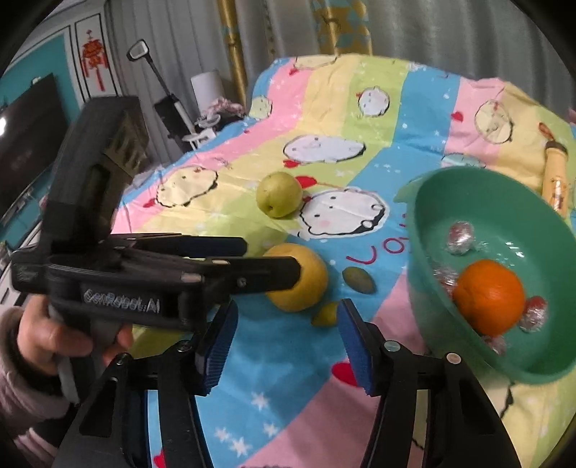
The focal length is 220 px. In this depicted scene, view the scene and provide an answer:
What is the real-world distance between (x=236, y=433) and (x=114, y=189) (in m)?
0.18

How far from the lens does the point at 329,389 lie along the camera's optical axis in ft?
0.42

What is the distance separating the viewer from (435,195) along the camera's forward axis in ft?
0.54

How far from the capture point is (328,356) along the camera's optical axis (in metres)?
0.15

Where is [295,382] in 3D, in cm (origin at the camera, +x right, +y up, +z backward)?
(0.6, -9.7, -13.6)

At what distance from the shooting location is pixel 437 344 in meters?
0.11

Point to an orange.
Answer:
(487, 296)

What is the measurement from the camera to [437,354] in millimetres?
116

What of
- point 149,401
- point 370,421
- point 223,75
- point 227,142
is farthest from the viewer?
point 223,75

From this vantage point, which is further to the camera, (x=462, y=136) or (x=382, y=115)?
(x=382, y=115)

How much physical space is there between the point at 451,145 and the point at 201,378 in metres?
0.52

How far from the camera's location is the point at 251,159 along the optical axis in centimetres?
41.7

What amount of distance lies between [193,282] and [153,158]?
2.45 meters

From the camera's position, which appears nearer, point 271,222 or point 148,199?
point 271,222

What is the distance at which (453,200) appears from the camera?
17.6cm

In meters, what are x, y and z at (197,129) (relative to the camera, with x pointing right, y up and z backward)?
(-0.319, 0.418, -0.671)

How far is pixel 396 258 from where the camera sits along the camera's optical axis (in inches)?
7.78

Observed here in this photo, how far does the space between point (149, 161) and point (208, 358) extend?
101.90 inches
